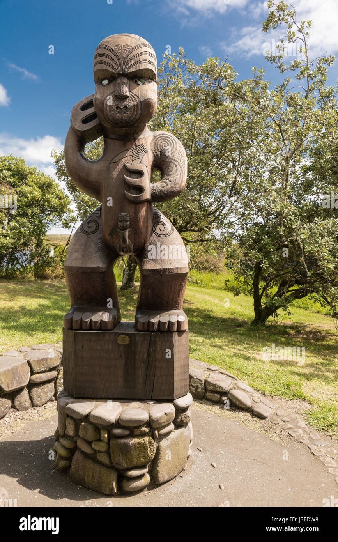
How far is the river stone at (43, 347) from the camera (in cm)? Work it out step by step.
Opposite edges: (30, 347), (53, 346)
True size ≈ 31.1 cm
Size in pixels = √((53 − 30)² + (347 − 346)²) = 23 px
Focal length ≈ 320 px
Depth = focal length × true size / size in pixels = 320 × 31.1 / 23 = 432.7 cm
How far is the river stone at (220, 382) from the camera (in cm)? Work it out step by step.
Opposite edges: (205, 382), (232, 382)
True size ≈ 32.5 cm
Size in pixels = 232 − 205 = 27 px
Depth = focal length × true size / size in pixels = 320 × 32.5 / 27 = 385.2 cm
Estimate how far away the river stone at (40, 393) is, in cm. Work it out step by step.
Opposite edges: (29, 396), (54, 390)
True size ≈ 29.7 cm
Size in pixels = √((54 − 29)² + (396 − 390)²) = 26 px
Depth = focal length × true size / size in pixels = 320 × 29.7 / 26 = 365.5 cm
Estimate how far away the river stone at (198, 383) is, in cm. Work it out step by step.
Opposite edges: (197, 368), (197, 399)
True size ≈ 37.2 cm
Size in pixels = 399 − 368 = 31 px
Depth = focal length × true size / size in pixels = 320 × 37.2 / 31 = 384.0 cm
